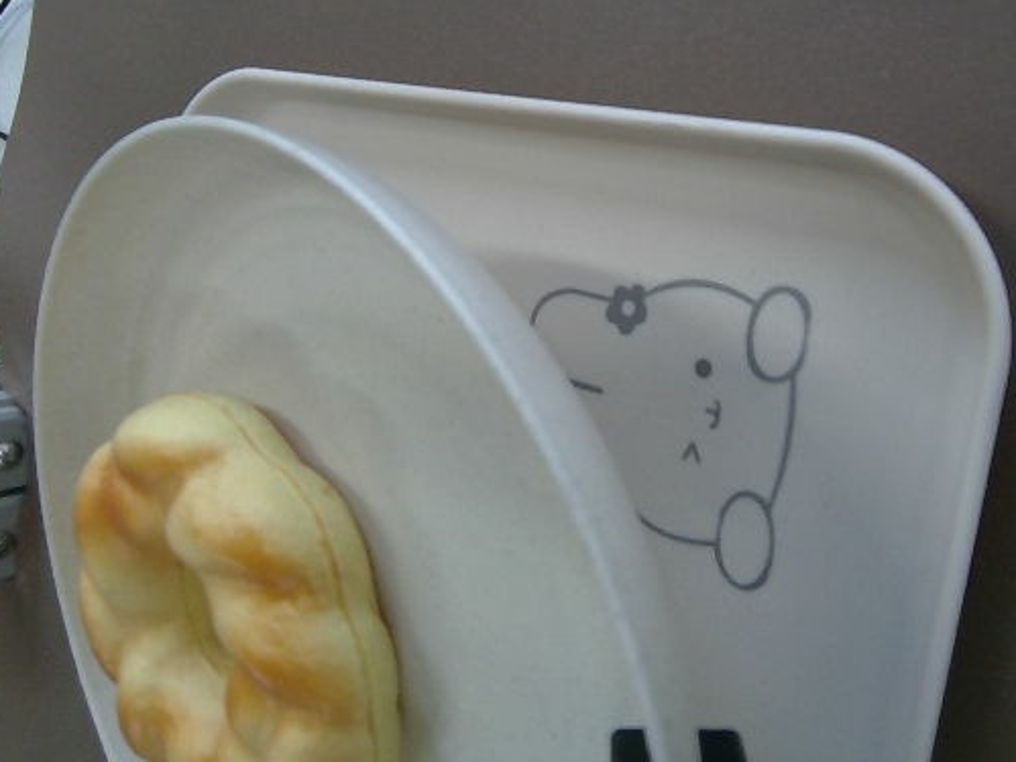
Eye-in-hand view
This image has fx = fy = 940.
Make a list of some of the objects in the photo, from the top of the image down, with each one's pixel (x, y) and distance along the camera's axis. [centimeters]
white rectangular tray: [788, 349]; 18.2 cm
yellow donut bread: [229, 597]; 18.6 cm

